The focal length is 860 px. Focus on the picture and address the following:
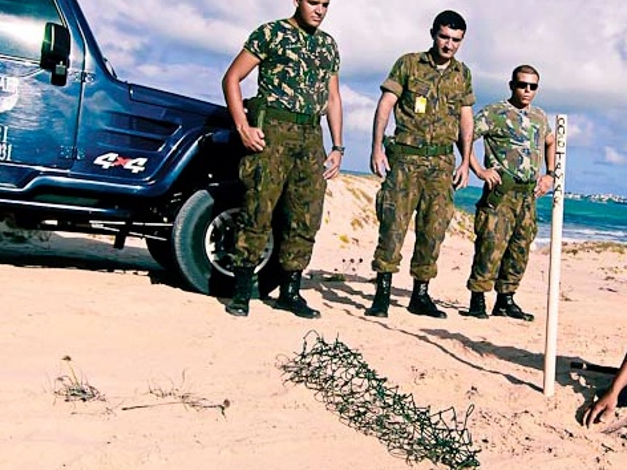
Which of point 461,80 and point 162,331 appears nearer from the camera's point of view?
point 162,331

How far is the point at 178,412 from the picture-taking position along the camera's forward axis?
351 centimetres

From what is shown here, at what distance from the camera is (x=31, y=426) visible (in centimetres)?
320

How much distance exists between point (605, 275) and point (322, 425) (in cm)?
865

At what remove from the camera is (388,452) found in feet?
10.8

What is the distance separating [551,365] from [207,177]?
3.19m

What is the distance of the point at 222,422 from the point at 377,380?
2.48 feet

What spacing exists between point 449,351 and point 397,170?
1467 mm

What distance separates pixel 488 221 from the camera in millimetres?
6285

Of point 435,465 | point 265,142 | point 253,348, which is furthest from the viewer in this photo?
point 265,142

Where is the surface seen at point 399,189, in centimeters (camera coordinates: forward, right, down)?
(595, 60, -32)

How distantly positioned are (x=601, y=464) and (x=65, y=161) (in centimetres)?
401

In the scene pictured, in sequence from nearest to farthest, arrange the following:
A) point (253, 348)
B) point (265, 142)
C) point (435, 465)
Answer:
point (435, 465) → point (253, 348) → point (265, 142)

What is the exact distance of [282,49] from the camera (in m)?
5.45

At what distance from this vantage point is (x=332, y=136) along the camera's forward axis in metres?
5.93

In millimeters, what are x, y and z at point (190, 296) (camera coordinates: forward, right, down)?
(5877, -840, 422)

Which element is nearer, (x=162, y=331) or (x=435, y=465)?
(x=435, y=465)

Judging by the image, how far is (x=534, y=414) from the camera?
12.6 feet

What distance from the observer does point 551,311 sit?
12.9 ft

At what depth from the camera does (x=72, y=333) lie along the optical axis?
4.52 metres

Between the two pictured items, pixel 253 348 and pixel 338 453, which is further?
pixel 253 348

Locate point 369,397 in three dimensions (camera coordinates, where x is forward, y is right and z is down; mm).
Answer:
(3876, 255, 735)

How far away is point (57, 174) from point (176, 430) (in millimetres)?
3002
